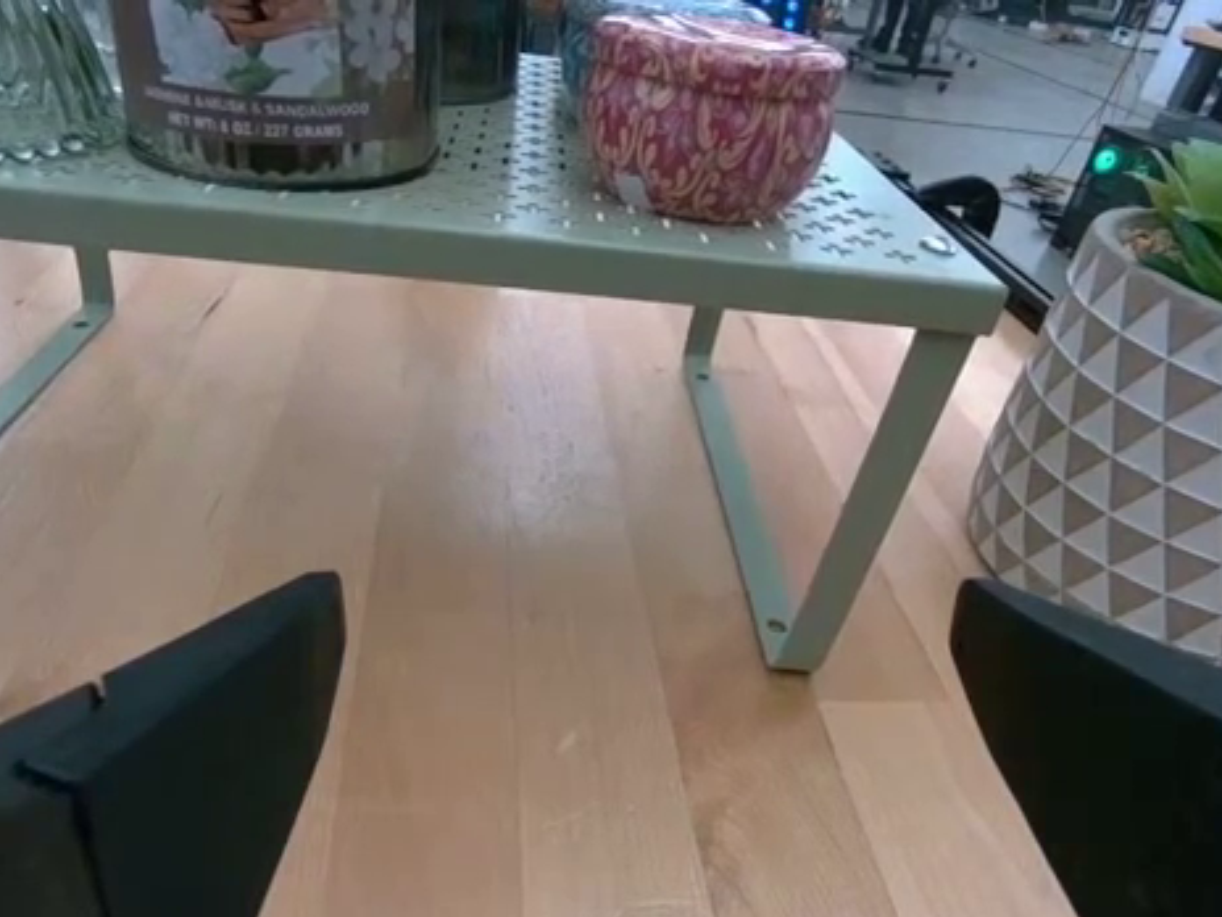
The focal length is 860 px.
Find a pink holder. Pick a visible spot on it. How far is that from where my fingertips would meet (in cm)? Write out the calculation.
Where the fingertips would meet: pixel (665, 623), depth ~ 10.9 cm
Pink holder: pixel (707, 117), depth ~ 18.7 cm
Ahead = object depth - fingertip depth = 18.7 - 10.9 = 7.8 cm
Right of the fingertips ~ 1.7 cm
Down from the fingertips ~ -9.8 cm
Total distance = sqrt(ahead**2 + right**2 + down**2) = sqrt(7.8**2 + 1.7**2 + (-9.8)**2) = 12.6 cm
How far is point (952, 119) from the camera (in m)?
3.707
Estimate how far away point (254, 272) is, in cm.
46.1
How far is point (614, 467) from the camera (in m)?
0.355
